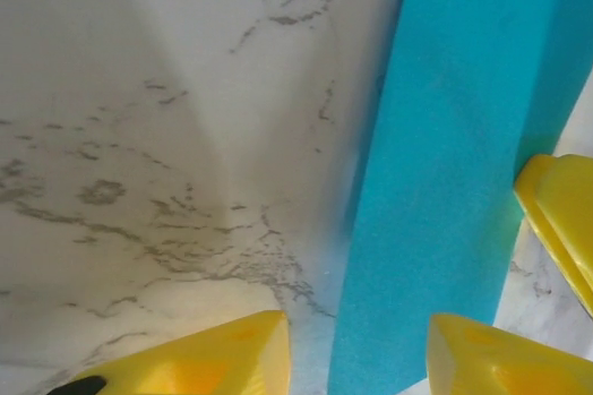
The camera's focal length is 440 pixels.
1. How far apart are the fingertips and the blue sheet @ <508, 7>, in meters? Round it.
0.09 meters
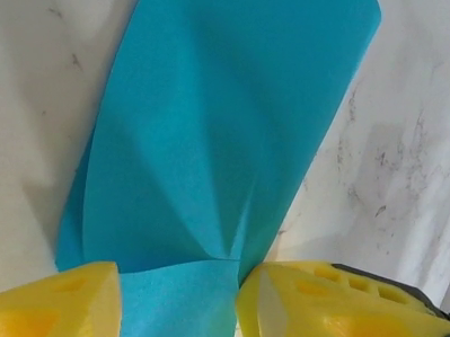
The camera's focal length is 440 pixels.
2. How far apart are the fingertips and the thin teal-blue paper sheet @ <253, 24>, in meters? Round it.
0.07 meters
